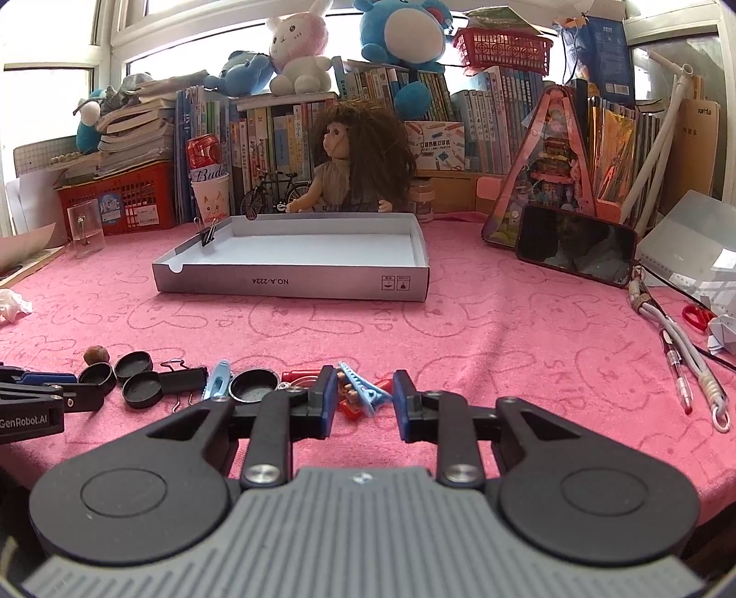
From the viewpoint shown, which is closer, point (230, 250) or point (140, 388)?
point (140, 388)

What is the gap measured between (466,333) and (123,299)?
0.379 meters

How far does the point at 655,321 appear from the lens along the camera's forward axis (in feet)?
0.887

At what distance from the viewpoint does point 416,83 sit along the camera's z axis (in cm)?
57.6

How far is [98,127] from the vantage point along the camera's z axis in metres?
0.538

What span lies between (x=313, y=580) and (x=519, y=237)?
473 mm

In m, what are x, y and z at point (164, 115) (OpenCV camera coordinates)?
(-0.423, -0.377, 0.569)

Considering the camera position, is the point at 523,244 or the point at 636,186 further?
the point at 636,186

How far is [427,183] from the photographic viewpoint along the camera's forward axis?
0.603 meters

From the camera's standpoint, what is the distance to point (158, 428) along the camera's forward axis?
69mm

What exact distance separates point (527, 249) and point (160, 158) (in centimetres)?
70.7

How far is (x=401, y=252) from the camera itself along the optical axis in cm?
45.4

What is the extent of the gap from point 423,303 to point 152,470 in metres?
0.296

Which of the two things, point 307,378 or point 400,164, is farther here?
point 400,164

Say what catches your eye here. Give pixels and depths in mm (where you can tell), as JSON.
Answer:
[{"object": "doll", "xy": [359, 156], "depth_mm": 520}, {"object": "toy bicycle", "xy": [272, 192], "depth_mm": 674}, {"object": "red basket", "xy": [124, 192], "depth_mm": 628}, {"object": "window", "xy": [42, 115]}, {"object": "table", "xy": [460, 322], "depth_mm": 296}, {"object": "paper cup", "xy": [209, 197], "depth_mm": 594}]

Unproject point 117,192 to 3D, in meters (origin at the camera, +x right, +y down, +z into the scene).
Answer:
(-0.575, -0.234, 0.627)

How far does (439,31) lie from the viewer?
1.928 ft

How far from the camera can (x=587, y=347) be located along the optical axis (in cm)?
24.9
